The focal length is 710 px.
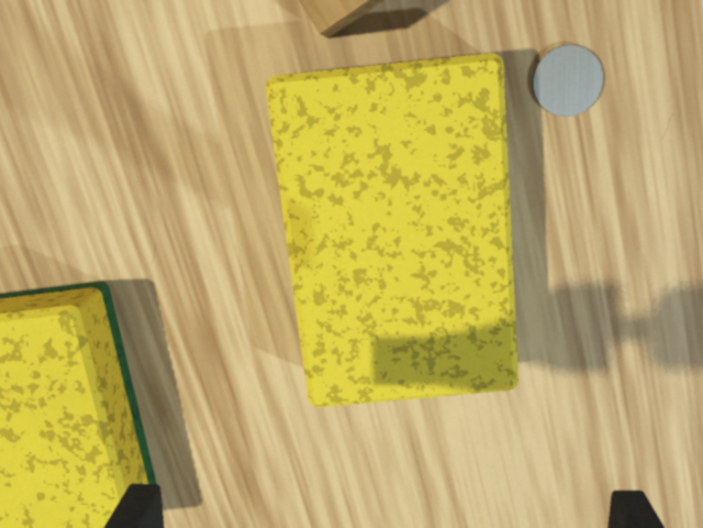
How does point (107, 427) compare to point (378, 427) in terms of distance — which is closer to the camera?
point (107, 427)

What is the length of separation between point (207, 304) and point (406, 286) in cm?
7.3

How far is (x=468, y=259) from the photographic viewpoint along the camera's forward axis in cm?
20.9

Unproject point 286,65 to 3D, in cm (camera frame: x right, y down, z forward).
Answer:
(-2.0, -6.1, 22.0)

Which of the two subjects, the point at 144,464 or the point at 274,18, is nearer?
the point at 274,18

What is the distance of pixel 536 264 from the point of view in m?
0.235

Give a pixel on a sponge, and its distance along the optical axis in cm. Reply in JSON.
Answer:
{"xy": [398, 228], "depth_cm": 20.7}

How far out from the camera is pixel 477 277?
0.211m

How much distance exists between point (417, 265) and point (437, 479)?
9.2 centimetres

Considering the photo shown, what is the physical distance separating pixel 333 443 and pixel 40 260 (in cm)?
11.9

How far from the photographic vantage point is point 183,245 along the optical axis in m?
0.237

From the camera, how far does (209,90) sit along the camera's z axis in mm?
223

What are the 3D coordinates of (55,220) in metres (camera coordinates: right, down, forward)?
(-0.097, -0.014, 0.236)

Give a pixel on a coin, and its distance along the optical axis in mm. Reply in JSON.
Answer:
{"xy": [567, 80], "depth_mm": 217}

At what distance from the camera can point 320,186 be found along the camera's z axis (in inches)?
8.06

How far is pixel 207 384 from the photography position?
0.823 ft

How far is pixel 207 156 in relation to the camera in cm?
22.9

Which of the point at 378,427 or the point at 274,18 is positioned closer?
the point at 274,18

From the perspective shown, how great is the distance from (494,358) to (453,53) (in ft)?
0.310
